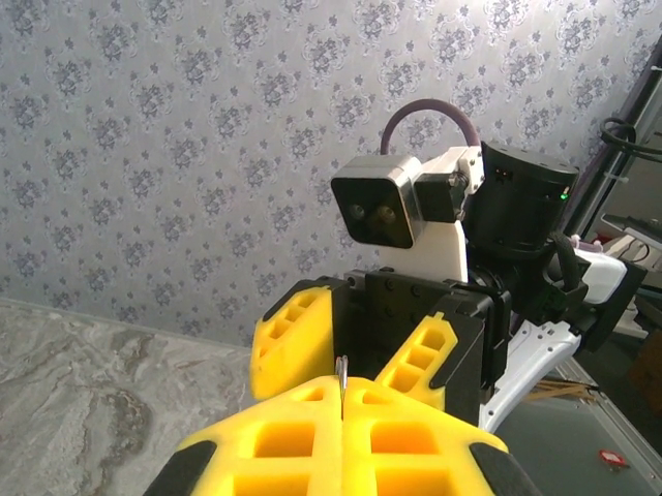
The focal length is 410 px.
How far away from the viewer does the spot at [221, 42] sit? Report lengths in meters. 0.573
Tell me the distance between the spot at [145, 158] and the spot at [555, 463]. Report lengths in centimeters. 82.8
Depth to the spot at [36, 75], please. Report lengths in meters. 0.578
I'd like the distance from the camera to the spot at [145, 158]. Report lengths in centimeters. 63.2
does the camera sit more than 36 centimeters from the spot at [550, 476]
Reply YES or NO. YES.
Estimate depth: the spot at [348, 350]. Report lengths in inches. 9.2
